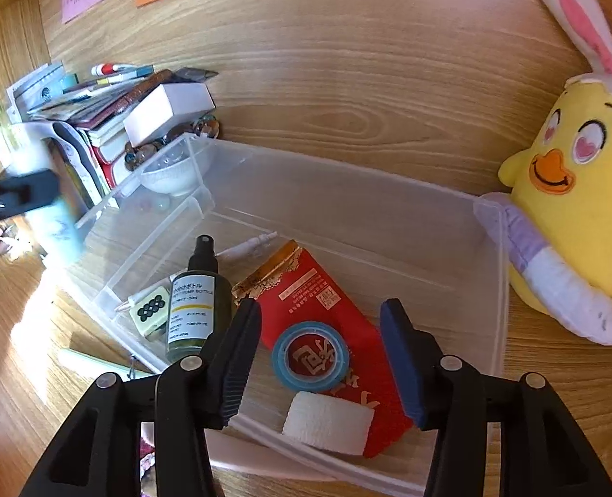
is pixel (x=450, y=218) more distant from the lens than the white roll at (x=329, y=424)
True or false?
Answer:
true
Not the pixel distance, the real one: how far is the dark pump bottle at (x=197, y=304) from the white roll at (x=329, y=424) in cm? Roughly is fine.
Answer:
10 centimetres
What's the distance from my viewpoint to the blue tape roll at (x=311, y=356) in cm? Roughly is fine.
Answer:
15 centimetres
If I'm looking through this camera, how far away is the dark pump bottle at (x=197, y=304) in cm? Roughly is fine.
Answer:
16 centimetres
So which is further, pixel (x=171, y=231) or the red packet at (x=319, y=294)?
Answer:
pixel (x=171, y=231)
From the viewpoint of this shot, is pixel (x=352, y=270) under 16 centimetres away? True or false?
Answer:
false
